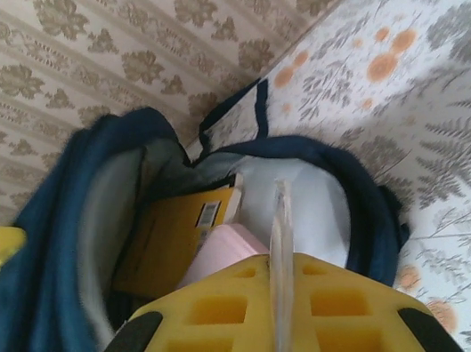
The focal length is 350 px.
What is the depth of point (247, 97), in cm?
62.5
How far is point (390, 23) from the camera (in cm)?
46.2
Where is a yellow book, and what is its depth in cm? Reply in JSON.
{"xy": [174, 236], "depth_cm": 44.5}
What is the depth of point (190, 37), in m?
0.575
